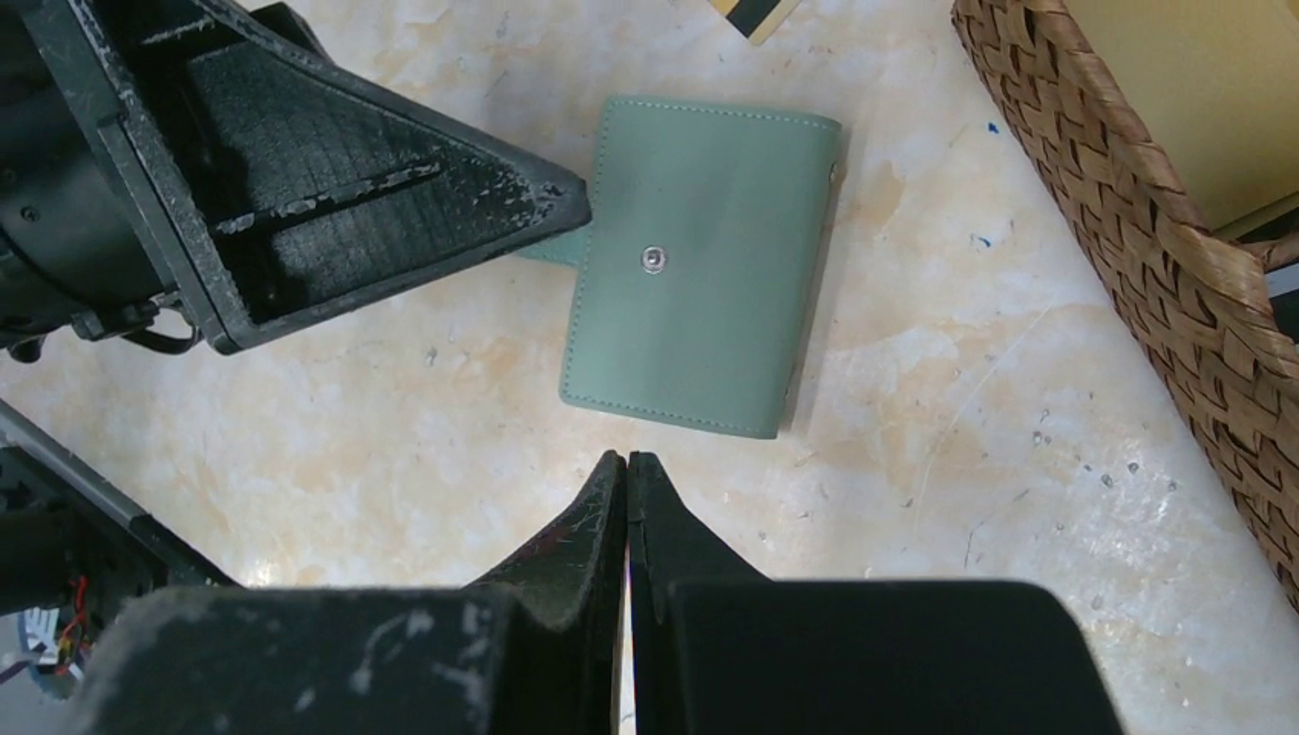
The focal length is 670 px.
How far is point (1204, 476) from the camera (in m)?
0.179
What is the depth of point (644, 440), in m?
0.254
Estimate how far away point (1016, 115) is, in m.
0.175
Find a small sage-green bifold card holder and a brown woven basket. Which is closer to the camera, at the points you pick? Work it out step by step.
Small sage-green bifold card holder: pixel (696, 245), depth ≈ 22.0 cm
Brown woven basket: pixel (1183, 279), depth ≈ 12.6 cm
Compare the depths: 12.6 < 22.0
Closer: brown woven basket
